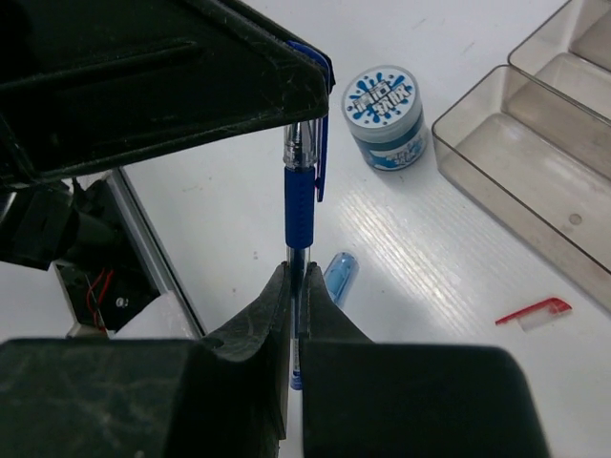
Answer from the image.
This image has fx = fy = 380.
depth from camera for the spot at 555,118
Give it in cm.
28.3 centimeters
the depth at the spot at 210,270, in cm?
39.1 centimeters
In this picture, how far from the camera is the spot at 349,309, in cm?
32.5 centimeters
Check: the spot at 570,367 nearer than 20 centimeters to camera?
No
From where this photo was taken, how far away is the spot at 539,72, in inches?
13.1 inches
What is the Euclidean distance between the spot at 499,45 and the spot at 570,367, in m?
0.290 meters
